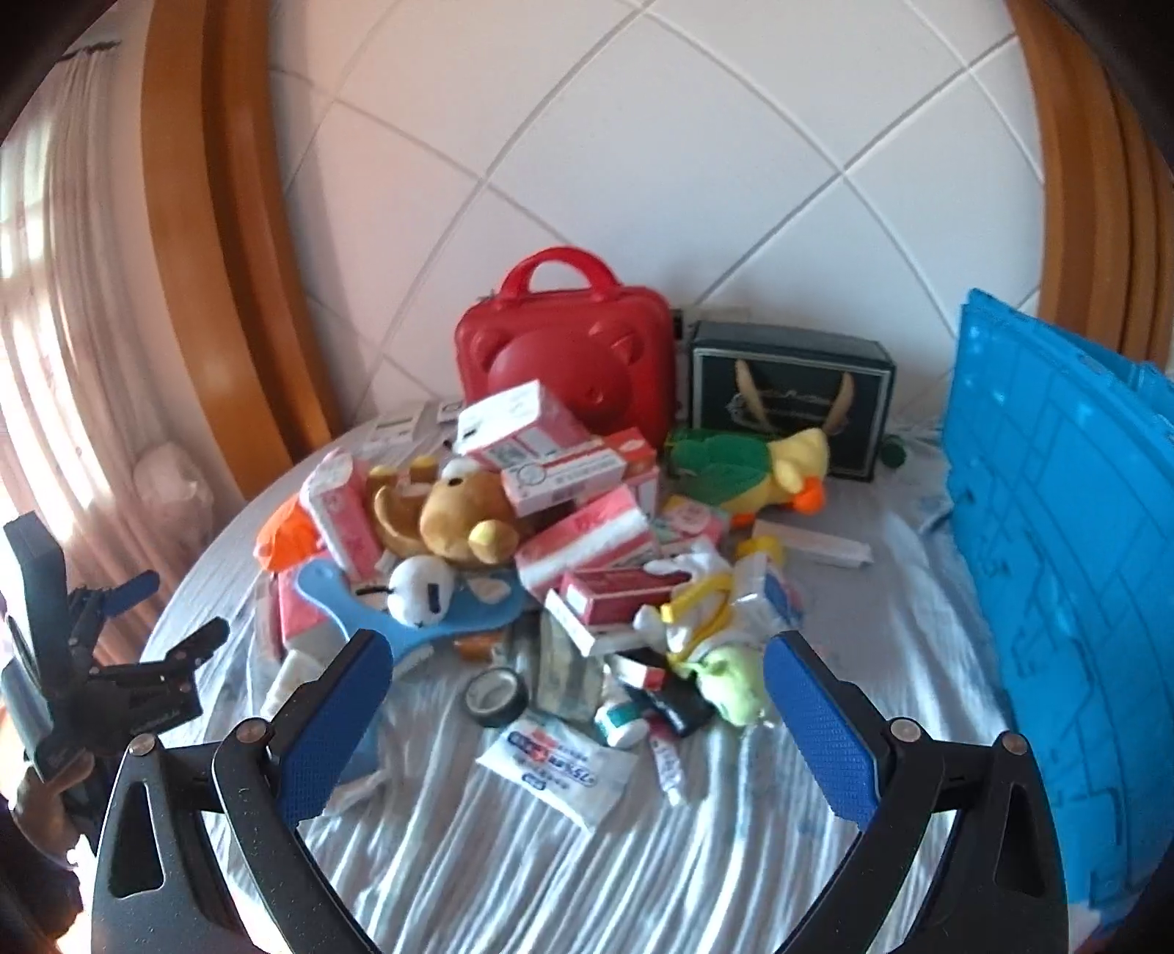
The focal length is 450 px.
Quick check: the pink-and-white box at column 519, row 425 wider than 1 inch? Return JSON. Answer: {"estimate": true}
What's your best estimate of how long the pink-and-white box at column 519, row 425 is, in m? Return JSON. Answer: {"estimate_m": 0.110}
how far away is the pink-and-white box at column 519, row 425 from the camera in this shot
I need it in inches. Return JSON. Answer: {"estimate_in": 14.6}
